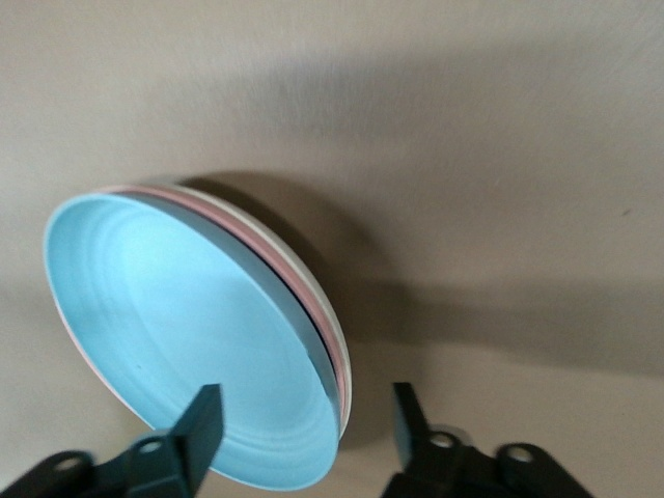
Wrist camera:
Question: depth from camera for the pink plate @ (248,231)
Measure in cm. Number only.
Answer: 16.5

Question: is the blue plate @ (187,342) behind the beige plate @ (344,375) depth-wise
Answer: Yes

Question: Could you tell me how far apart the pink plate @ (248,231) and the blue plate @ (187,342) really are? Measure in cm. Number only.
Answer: 12.1

